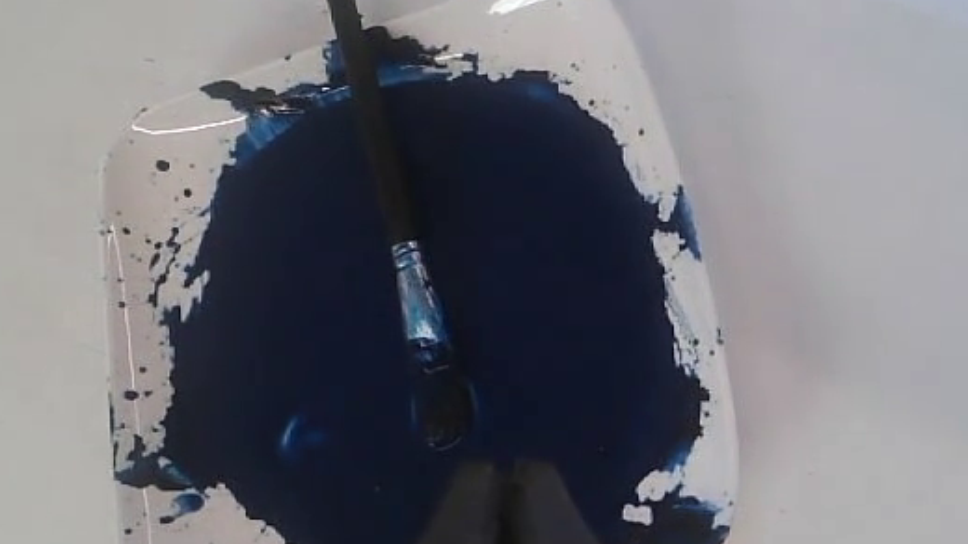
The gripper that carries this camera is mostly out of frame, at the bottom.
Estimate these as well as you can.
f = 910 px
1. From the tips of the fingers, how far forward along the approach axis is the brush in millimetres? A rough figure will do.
200mm
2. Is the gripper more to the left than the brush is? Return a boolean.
false
